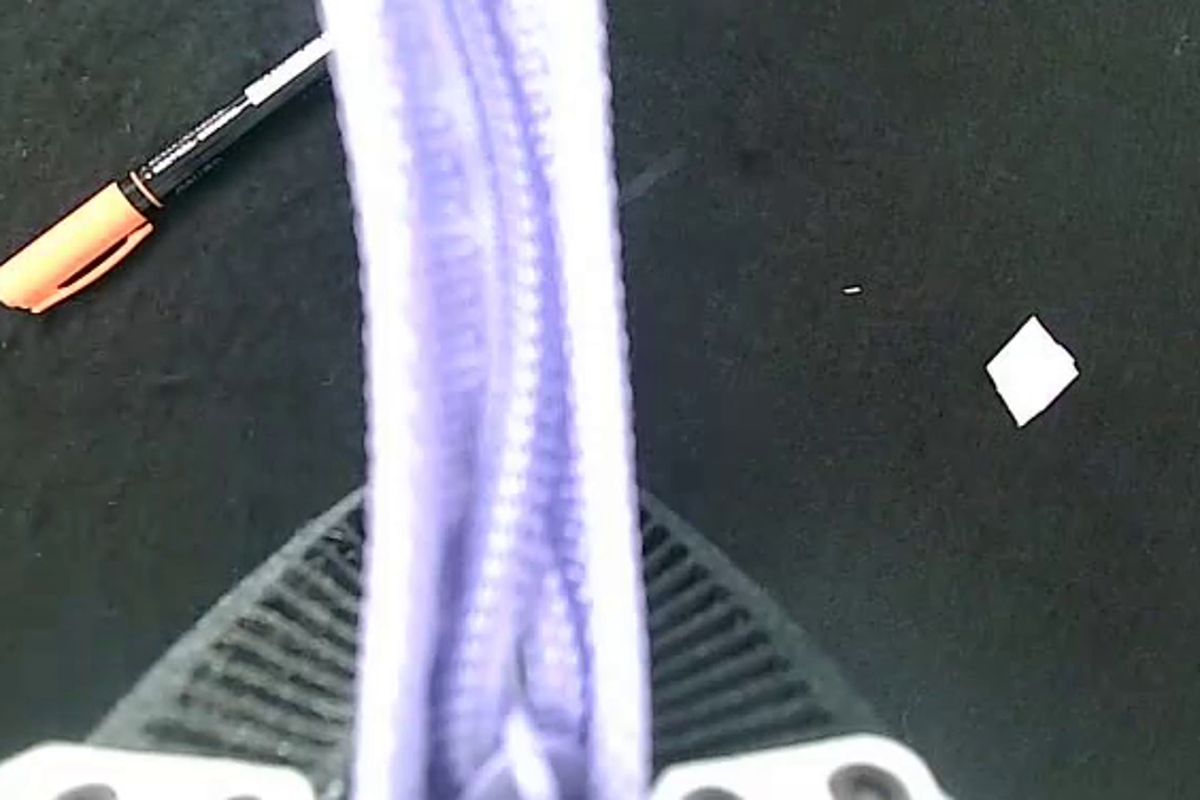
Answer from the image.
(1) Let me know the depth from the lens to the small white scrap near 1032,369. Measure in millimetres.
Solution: 265
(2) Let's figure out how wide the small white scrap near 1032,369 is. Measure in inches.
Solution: 0.8
